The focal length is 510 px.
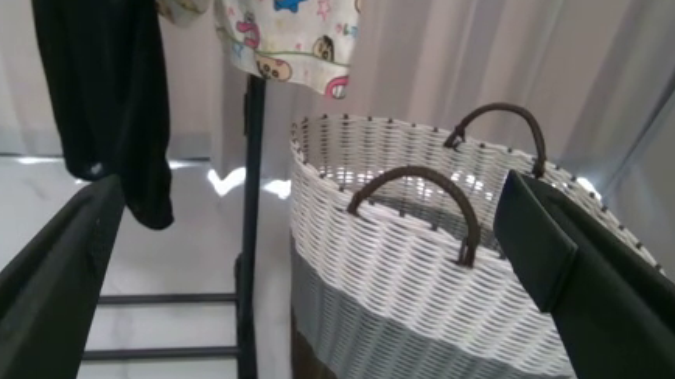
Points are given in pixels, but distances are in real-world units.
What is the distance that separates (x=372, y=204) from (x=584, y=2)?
117.3 cm

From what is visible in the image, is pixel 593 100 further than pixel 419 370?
Yes

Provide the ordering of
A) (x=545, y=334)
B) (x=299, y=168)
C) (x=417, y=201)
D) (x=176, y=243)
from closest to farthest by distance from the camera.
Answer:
1. (x=545, y=334)
2. (x=299, y=168)
3. (x=417, y=201)
4. (x=176, y=243)

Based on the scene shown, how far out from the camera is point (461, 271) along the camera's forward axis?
593mm

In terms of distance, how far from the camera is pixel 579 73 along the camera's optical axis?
62.30 inches

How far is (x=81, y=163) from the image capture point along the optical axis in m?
0.790

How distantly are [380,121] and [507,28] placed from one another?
2.463ft

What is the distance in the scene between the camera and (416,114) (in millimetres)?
1526

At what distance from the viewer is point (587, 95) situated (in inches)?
64.15

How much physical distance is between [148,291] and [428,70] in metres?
0.948

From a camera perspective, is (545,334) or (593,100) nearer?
(545,334)

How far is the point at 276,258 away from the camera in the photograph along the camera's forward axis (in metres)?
1.235

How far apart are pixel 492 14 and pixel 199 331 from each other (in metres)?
1.090

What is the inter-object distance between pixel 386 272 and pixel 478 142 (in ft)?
1.077

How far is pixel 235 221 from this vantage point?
4.414 feet

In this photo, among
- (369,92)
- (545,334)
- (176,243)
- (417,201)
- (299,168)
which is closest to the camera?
(545,334)

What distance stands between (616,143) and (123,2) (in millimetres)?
1527

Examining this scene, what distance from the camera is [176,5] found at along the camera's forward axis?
751 millimetres

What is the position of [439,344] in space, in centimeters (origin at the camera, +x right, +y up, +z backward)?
(12.5, -19.4, -64.8)

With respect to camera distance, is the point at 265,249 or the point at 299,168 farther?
the point at 265,249

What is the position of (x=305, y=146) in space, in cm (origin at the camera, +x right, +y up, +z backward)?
(-5.5, 7.1, -83.9)

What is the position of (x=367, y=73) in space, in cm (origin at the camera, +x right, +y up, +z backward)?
(7.8, 31.9, -141.8)

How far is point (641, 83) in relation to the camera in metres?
1.561
